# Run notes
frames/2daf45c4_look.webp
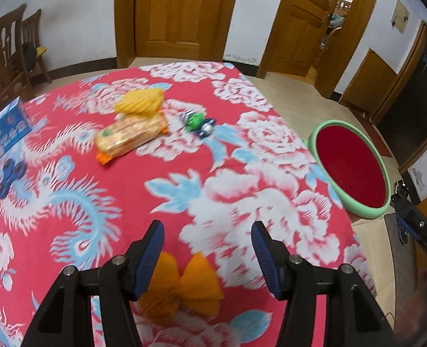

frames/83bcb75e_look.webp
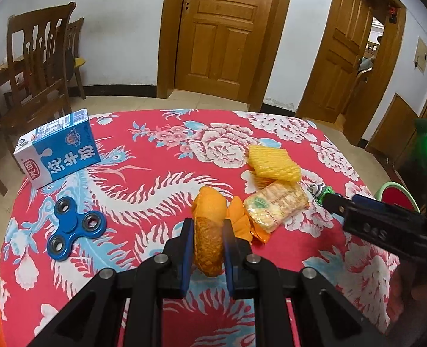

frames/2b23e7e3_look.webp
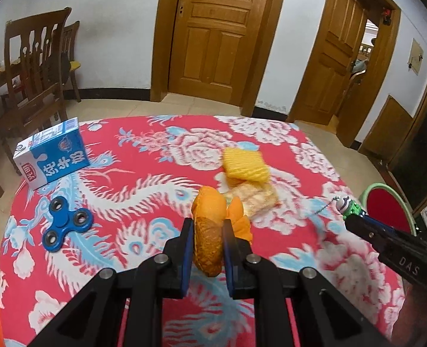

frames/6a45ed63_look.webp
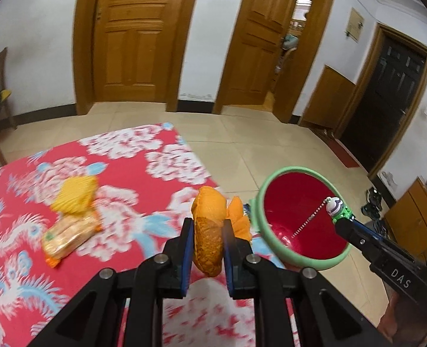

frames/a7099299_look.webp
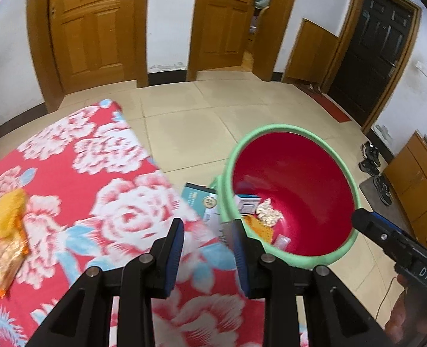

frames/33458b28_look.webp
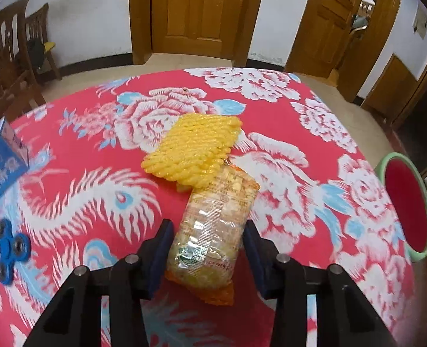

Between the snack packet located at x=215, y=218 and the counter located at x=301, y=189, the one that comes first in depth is the snack packet.
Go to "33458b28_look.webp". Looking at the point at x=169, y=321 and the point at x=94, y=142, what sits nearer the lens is the point at x=169, y=321.
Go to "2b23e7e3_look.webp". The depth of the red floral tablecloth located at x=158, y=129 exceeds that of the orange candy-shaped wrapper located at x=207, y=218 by 0.20 m.
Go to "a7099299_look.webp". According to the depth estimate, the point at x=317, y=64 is 1.77 m from the camera.
